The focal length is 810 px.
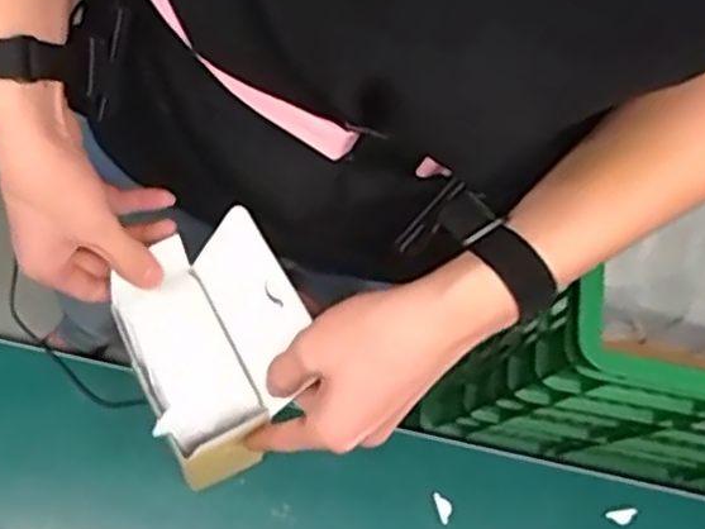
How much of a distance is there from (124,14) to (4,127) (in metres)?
0.100

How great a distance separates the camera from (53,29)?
0.448m

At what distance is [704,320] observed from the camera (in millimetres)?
1058

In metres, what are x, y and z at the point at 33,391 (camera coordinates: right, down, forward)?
(-0.276, 0.111, 0.657)

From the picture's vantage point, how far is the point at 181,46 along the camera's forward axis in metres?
0.492

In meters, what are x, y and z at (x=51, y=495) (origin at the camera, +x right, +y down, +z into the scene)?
(-0.250, 0.193, 0.629)

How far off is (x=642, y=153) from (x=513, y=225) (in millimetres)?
64

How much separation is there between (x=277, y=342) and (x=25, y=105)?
0.759 ft

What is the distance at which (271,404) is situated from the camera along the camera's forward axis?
52.0cm

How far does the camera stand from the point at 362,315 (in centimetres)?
44.2

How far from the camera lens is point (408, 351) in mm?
443

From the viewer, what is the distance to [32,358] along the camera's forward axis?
66.5cm

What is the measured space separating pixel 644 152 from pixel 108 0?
30.4cm

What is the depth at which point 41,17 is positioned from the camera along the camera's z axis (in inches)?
17.38

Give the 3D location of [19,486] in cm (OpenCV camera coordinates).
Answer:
(-27.7, 18.6, 62.5)

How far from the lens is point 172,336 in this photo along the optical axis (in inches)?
20.47

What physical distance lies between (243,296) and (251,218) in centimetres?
8.0
